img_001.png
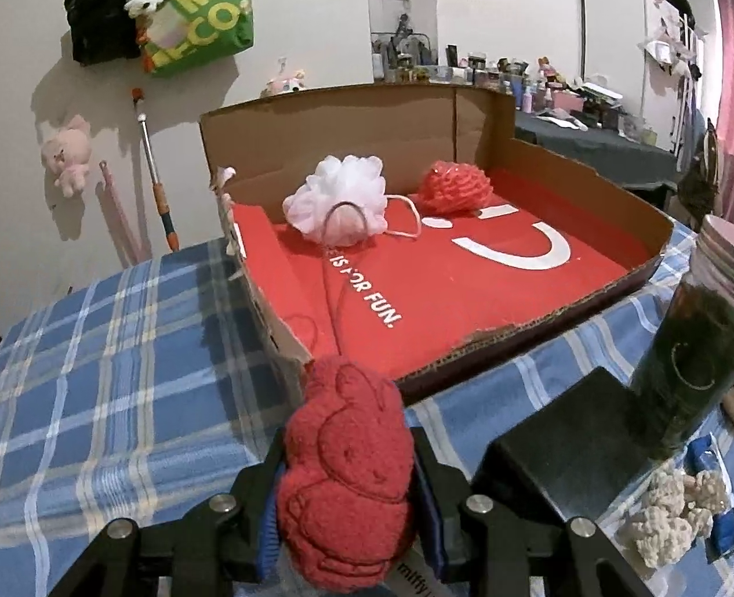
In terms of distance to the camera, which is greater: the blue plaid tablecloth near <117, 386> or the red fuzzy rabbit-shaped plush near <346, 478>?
The more distant is the blue plaid tablecloth.

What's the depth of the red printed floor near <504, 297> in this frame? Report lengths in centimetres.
Approximately 25.0 centimeters.

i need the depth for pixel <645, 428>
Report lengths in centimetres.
Estimated at 9.1 centimeters.

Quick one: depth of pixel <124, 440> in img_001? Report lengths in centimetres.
Estimated at 16.1 centimeters.

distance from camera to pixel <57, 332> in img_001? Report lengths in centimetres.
Close to 25.3 centimeters.

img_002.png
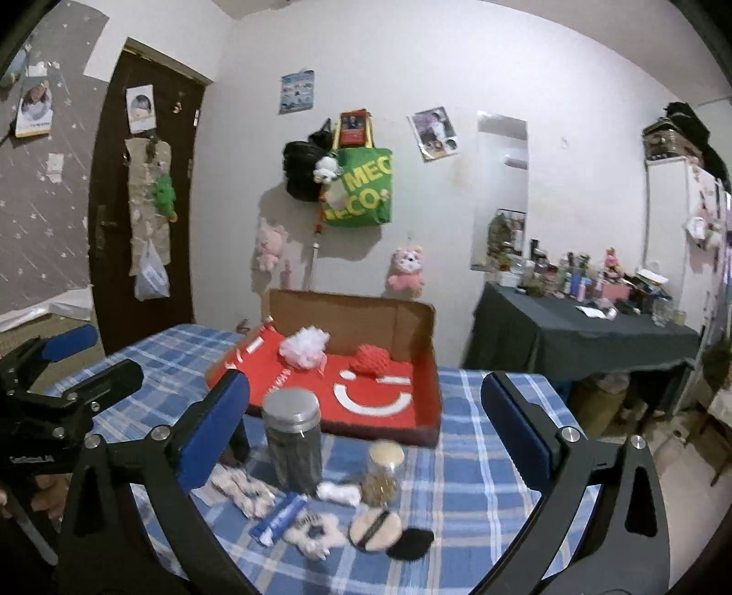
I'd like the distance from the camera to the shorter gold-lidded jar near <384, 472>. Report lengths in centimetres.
The depth is 23.5 centimeters.

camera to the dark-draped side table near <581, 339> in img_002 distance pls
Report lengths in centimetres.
Roughly 73.5 centimeters.

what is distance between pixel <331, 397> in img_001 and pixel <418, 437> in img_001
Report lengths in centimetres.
Just about 3.0 centimeters.

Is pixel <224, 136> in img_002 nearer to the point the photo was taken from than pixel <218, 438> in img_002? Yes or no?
no

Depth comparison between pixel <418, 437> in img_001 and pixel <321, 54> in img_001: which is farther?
The more distant is pixel <321, 54> in img_001.

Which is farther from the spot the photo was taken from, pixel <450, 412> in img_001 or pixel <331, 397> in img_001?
Pixel <450, 412> in img_001 is further away.

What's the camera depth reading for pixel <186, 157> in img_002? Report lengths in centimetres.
Maybe 142.6 centimeters.

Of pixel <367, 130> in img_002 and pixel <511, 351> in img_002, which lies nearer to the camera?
It's pixel <511, 351> in img_002.

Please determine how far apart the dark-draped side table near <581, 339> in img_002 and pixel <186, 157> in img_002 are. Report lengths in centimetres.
Straight line: 226.4 centimeters.

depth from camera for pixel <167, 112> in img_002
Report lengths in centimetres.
Estimated at 112.5 centimeters.

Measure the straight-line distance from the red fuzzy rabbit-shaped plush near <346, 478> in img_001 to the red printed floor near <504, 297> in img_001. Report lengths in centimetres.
approx 20.7 centimeters

